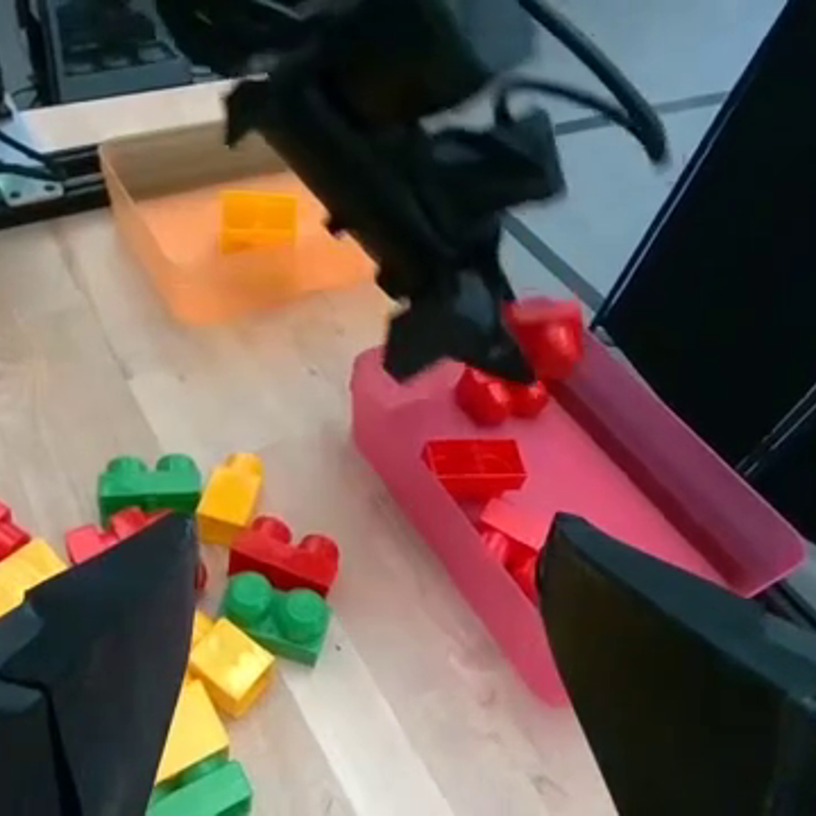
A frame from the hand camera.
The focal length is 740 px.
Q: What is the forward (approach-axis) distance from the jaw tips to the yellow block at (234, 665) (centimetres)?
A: ~22 cm
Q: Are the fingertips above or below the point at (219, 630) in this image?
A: above
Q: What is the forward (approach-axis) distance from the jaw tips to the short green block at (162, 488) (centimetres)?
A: ~31 cm
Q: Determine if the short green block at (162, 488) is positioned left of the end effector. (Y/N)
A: Y
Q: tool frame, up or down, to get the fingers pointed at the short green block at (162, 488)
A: down
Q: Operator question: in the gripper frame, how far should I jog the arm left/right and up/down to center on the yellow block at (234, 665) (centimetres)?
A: left: 5 cm, down: 21 cm
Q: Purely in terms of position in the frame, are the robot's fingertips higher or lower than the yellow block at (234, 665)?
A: higher
